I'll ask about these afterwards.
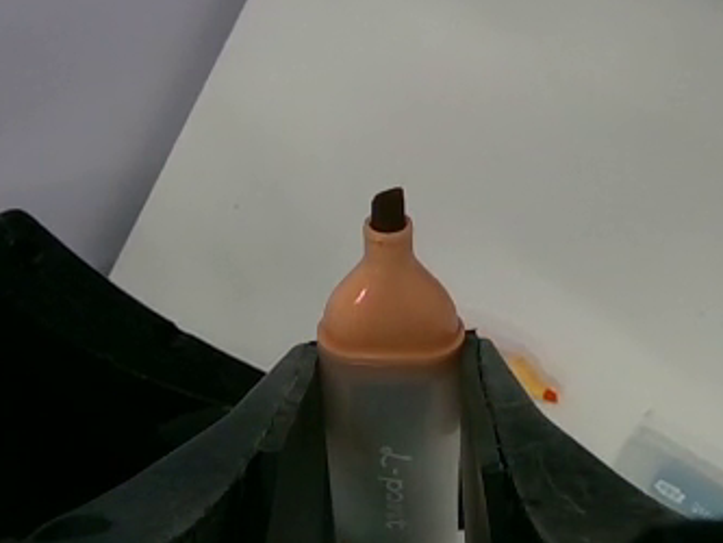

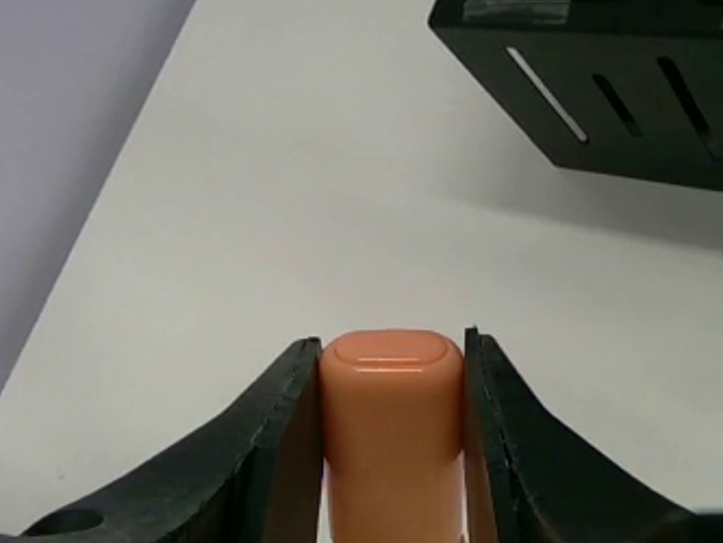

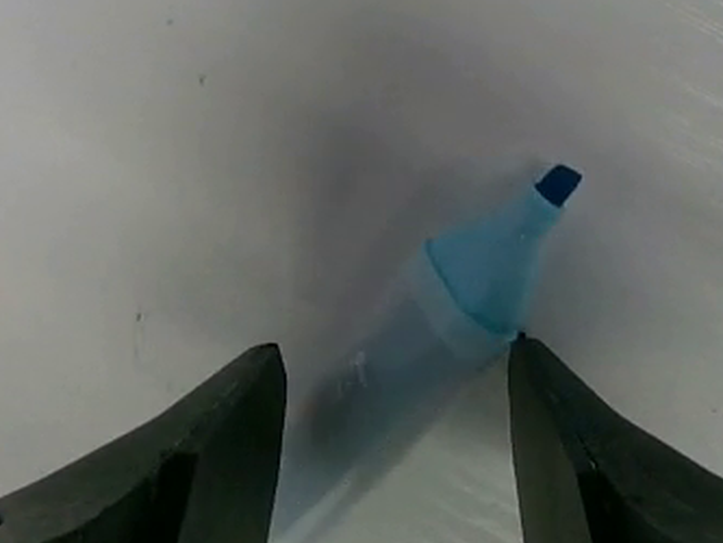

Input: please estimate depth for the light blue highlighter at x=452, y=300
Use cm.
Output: Roughly 15.1 centimetres from the viewpoint.
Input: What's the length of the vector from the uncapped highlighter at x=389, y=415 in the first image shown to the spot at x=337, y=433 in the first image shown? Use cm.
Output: I get 1.1 centimetres.
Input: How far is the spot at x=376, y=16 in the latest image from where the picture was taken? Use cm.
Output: Around 14.0 centimetres.
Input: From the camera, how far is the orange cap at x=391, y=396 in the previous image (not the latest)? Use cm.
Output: Looks like 13.7 centimetres.
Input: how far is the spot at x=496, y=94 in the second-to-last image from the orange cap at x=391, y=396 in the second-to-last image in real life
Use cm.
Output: roughly 25.5 centimetres
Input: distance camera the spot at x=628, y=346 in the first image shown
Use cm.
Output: The camera is 37.3 centimetres from the spot at x=628, y=346 in the first image shown.
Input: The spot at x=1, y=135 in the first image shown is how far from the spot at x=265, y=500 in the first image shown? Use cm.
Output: It comes to 59.6 centimetres.
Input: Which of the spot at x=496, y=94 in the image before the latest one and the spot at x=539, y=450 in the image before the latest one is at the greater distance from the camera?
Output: The spot at x=496, y=94 in the image before the latest one is more distant.
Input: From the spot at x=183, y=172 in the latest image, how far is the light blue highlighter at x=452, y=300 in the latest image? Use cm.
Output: About 5.5 centimetres.
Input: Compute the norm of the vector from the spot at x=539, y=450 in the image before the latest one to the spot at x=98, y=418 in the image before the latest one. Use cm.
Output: Around 50.5 centimetres.
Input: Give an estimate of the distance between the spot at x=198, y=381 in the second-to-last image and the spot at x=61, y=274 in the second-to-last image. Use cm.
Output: I'd say 18.6 centimetres.
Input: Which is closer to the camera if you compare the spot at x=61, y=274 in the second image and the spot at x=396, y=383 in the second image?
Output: the spot at x=396, y=383 in the second image
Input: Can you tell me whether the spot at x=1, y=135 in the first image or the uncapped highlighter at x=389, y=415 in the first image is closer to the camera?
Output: the uncapped highlighter at x=389, y=415 in the first image
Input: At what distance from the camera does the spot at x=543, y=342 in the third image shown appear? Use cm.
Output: 14.8 centimetres, roughly.
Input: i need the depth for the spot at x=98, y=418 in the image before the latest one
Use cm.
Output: 55.9 centimetres.
